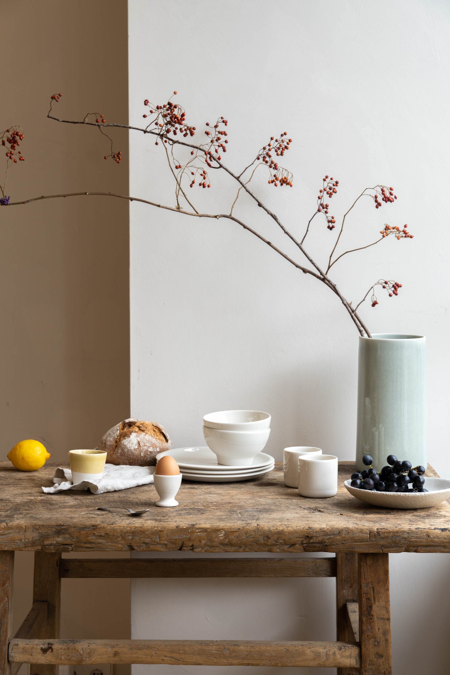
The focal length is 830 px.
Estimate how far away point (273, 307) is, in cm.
185.7
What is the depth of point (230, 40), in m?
1.837
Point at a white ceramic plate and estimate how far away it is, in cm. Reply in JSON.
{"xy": [210, 459], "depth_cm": 168.5}
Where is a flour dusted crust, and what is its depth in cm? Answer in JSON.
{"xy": [135, 443], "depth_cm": 167.0}
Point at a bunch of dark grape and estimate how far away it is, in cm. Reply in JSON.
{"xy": [390, 476], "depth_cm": 144.3}
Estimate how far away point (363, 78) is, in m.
1.828
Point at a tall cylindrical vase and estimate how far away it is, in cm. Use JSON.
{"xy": [391, 399], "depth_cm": 162.2}
